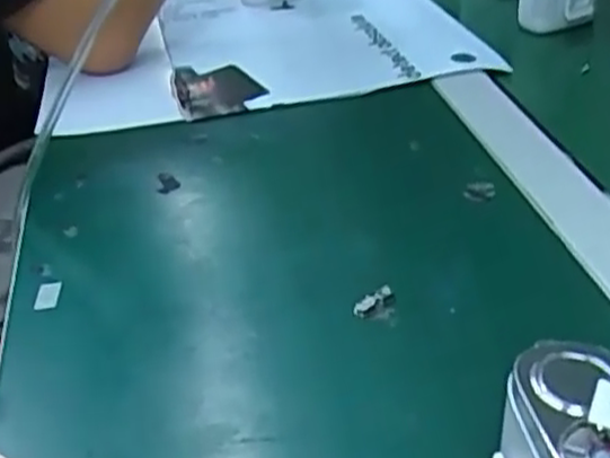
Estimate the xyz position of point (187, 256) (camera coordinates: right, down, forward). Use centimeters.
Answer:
(-6.6, 1.6, 45.9)

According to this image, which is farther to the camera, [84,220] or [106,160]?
[106,160]

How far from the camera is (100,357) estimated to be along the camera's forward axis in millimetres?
394

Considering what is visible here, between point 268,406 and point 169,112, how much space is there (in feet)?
1.038

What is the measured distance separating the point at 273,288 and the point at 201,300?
38 millimetres

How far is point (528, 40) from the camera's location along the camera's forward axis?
71.1 centimetres

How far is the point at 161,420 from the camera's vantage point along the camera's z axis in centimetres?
35.3

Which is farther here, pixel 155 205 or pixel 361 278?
pixel 155 205

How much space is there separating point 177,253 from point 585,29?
42.4 centimetres

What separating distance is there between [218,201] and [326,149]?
0.273ft

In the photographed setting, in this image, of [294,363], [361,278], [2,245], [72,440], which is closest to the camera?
[72,440]

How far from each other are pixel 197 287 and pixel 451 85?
293mm

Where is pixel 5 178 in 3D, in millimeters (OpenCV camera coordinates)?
(-283, -47, 758)

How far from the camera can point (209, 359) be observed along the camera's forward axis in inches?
15.04

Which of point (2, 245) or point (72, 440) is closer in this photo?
point (72, 440)

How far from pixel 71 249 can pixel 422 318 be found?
208mm

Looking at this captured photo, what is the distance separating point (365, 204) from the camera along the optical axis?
47.6cm

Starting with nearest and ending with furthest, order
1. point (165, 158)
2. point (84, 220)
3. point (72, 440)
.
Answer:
point (72, 440), point (84, 220), point (165, 158)

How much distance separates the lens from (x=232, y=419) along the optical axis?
350 mm

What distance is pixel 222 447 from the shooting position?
0.339 m

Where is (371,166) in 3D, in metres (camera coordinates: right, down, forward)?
(0.041, -0.039, 0.512)

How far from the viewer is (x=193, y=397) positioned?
1.184 ft

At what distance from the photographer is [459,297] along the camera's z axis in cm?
41.7
